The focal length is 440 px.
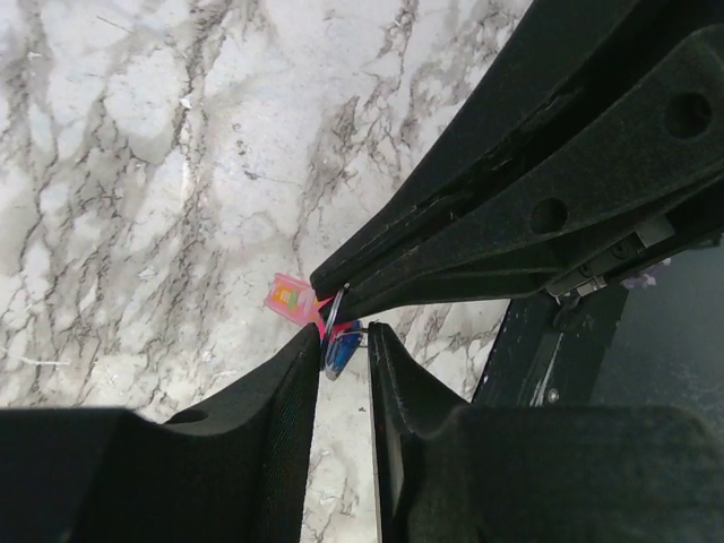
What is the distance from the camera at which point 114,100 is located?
29.2 centimetres

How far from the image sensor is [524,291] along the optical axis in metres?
0.159

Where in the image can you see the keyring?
(337,348)

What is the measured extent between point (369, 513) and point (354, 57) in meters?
0.363

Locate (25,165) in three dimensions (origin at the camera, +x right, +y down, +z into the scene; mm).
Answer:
(-211, -69, 272)

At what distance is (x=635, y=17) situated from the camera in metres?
0.083

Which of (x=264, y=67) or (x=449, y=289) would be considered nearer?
(x=449, y=289)

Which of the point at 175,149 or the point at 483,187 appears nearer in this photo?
the point at 483,187

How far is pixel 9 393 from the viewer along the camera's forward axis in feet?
0.864

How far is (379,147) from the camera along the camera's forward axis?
363mm

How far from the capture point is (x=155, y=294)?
0.295 m

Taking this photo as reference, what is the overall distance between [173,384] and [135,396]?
24 mm

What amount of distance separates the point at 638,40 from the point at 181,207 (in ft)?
0.928

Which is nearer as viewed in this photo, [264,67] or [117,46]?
[117,46]

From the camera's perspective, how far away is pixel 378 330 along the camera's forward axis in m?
0.130

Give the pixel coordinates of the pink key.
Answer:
(290,300)

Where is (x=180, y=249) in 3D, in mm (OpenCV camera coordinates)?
(-127, -19, 303)

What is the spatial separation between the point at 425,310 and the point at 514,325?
0.304 feet

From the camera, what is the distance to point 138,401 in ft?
0.946
